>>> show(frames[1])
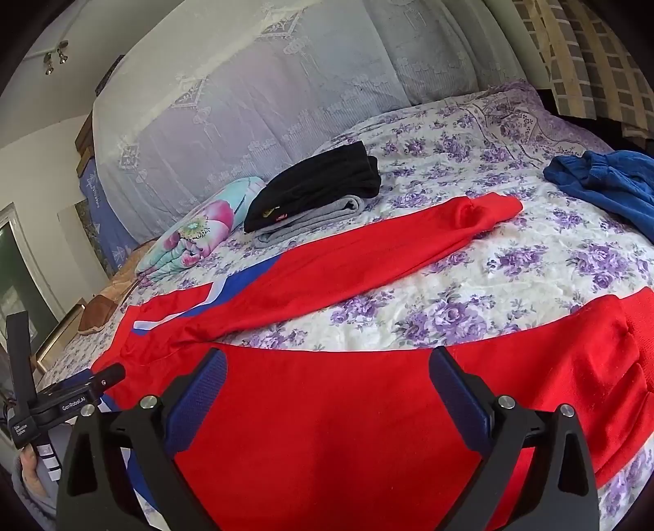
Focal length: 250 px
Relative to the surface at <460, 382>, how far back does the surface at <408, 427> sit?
approximately 3.8 cm

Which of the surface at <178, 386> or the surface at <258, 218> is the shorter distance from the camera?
the surface at <178, 386>

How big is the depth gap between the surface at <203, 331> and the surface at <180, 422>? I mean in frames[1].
approximately 20.0 cm

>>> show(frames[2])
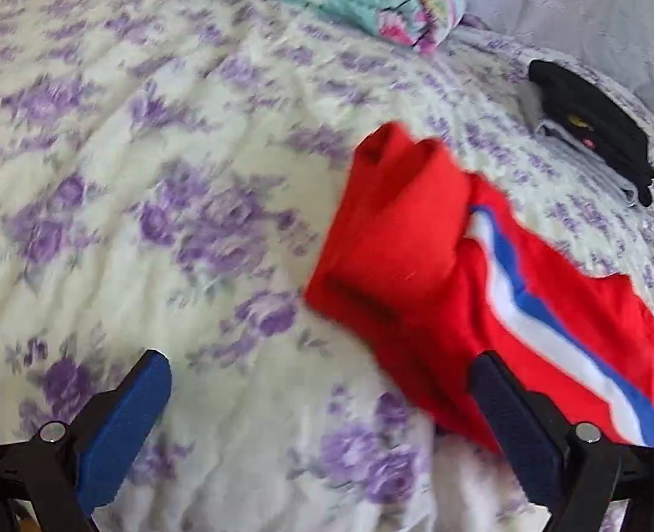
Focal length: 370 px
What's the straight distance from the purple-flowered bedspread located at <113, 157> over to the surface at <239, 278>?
approximately 8.9 cm

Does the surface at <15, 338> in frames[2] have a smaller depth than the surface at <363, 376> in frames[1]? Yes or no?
yes

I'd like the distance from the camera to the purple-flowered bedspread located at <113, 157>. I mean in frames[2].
approximately 15.0 cm

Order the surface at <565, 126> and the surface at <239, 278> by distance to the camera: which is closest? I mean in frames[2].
the surface at <239, 278>

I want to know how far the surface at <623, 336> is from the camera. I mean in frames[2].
approximately 19.0 cm

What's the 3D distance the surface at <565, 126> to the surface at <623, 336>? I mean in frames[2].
approximately 36.7 cm

